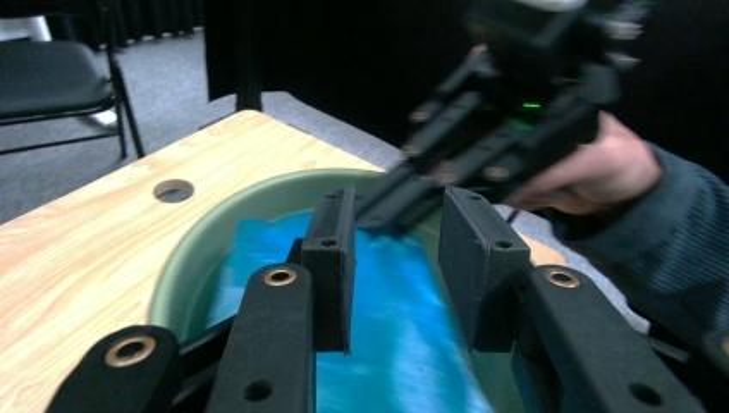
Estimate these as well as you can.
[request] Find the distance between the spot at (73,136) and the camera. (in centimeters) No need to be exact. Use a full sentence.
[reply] The distance between the lens and the spot at (73,136) is 143 cm.
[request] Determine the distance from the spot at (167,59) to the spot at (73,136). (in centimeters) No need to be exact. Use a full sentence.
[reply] distance from the spot at (167,59) to the spot at (73,136) is roughly 87 cm
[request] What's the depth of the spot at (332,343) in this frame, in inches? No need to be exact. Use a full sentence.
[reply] The estimated depth of the spot at (332,343) from the camera is 3 in.
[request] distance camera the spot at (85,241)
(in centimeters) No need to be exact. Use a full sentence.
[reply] Along the camera's viewing axis, the spot at (85,241) is 41 cm out.
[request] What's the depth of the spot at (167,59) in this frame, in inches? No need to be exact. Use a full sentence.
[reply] The spot at (167,59) sits 82 in from the camera.
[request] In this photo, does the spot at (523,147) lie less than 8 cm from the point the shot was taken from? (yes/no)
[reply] no
